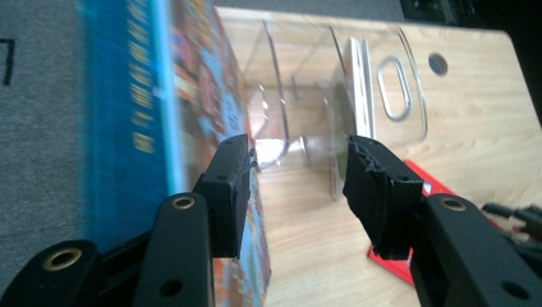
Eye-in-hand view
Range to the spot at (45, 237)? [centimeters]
82.6cm.
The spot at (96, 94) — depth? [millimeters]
88mm.
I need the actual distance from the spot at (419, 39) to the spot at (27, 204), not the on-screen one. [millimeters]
1136mm.
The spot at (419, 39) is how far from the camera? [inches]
21.6in.
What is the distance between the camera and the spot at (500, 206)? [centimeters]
45.6cm.
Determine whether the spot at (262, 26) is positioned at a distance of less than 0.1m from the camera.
No.
